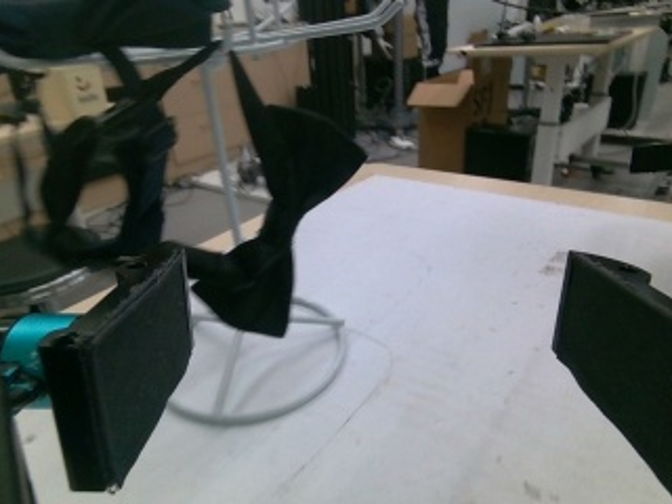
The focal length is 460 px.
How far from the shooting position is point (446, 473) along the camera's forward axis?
0.232 meters

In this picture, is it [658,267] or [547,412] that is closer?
[547,412]

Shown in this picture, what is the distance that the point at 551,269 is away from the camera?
0.401 meters

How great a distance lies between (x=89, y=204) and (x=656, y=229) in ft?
8.428

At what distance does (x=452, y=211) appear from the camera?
0.530m

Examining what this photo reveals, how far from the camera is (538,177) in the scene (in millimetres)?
1975

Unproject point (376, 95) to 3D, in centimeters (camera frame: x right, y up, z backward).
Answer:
(32.4, 124.3, -362.5)

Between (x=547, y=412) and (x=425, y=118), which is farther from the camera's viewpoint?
(x=425, y=118)

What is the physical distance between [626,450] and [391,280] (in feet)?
0.689

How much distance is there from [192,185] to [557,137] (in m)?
1.954

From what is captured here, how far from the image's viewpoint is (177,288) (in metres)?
0.088

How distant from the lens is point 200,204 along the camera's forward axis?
242.7cm

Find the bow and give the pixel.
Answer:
(276,211)

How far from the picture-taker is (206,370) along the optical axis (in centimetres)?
31.4

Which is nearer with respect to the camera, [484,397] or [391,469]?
[391,469]

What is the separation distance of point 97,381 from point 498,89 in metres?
2.446

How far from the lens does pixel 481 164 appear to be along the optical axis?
2.147 meters

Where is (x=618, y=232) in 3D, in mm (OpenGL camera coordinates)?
(281, 20, -455)
